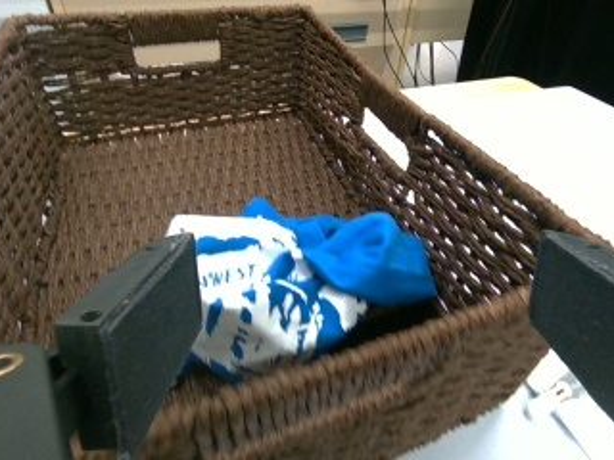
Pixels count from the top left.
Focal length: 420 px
Which sits in front relative to the camera, point (x=340, y=23) or the brown wicker basket at pixel (x=2, y=209)?
Answer: the brown wicker basket at pixel (x=2, y=209)
